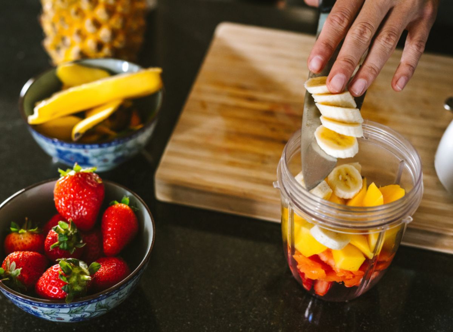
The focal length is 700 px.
sensor-to-bowl of mango peel at pixel 92,110 distance: 63.1cm
width across the clear blender cup at pixel 349,220: 10.4cm
the banana peel piece at pixel 97,94 overall length: 12.2cm
the ceramic bowl with blue floral pattern at pixel 90,151 width (real): 11.7cm
estimated width of the bowl of mango peel at pixel 92,110: 12.3cm
depth to the banana peel piece at pixel 97,94: 62.0cm
camera proximity the clear blender cup at pixel 349,220 vs the ceramic bowl with blue floral pattern at pixel 90,151: the clear blender cup
